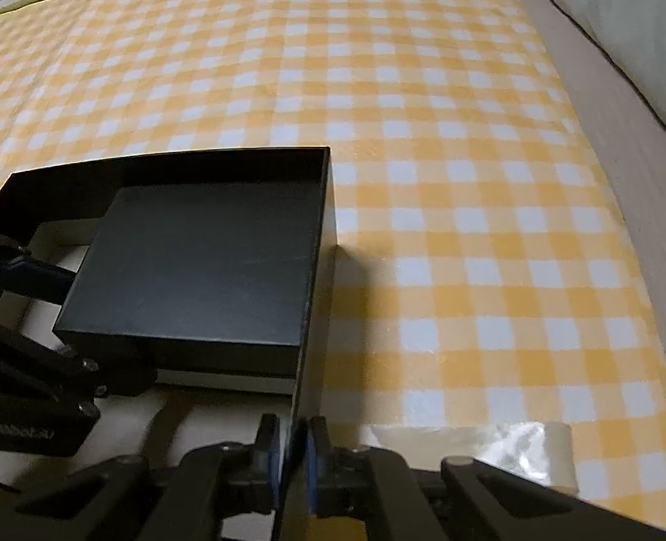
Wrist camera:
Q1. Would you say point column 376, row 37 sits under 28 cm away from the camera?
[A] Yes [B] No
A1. [B]

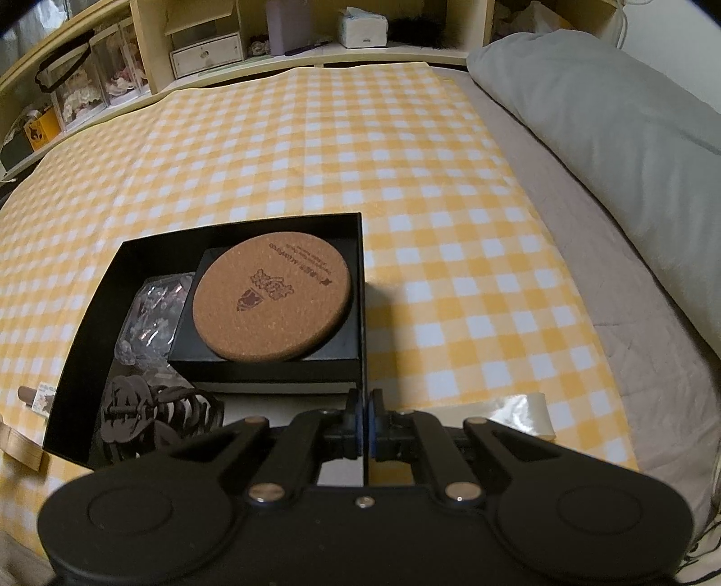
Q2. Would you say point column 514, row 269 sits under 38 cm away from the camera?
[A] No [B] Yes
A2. [B]

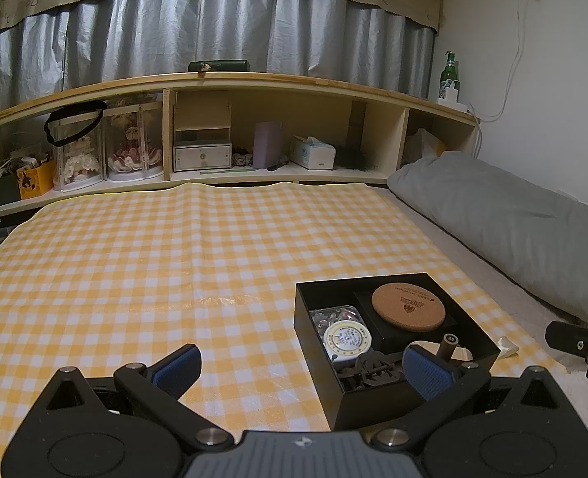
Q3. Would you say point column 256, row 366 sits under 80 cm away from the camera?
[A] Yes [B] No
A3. [A]

